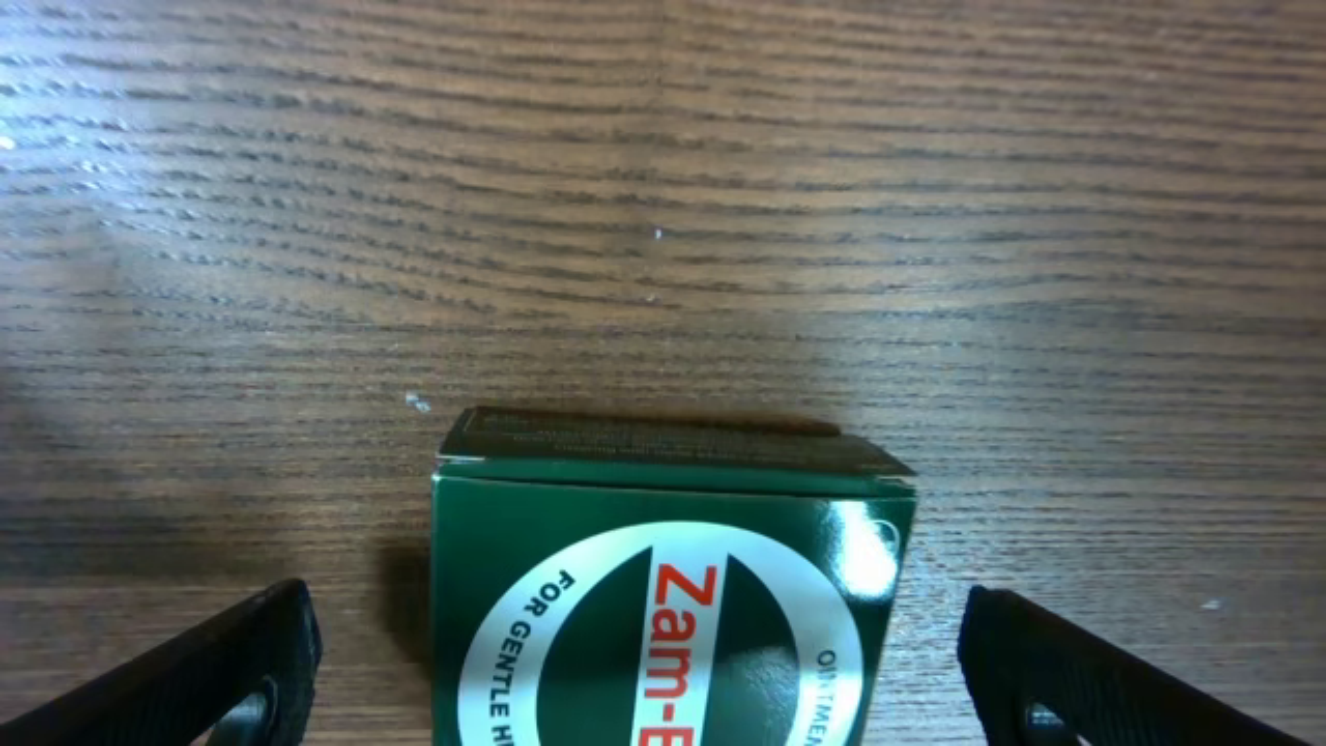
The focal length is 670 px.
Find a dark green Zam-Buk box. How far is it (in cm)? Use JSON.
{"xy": [670, 552], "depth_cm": 8.5}
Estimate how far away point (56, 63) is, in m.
0.087
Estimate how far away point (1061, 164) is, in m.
0.106
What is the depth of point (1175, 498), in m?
0.124
